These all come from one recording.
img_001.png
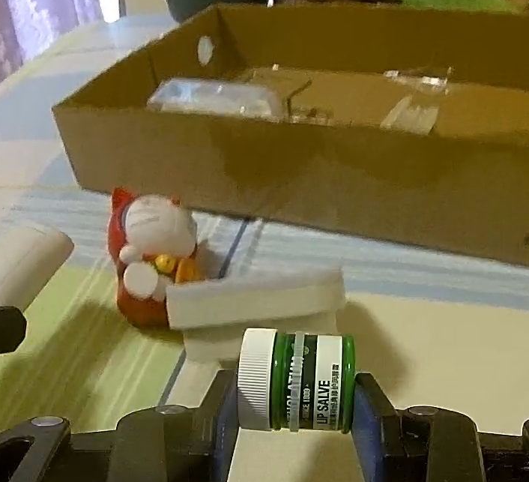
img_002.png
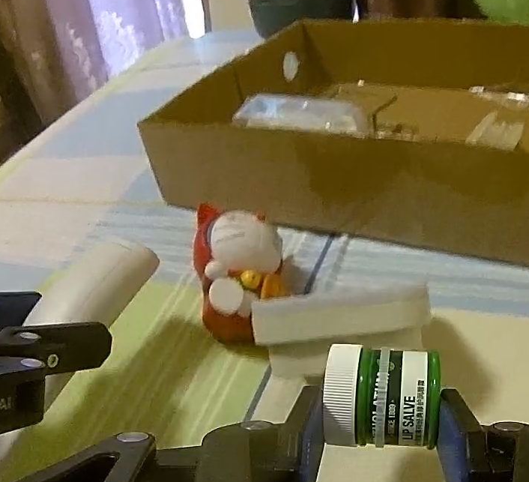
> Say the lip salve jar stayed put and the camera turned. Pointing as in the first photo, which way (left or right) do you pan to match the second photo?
left
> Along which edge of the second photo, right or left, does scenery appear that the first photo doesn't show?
left
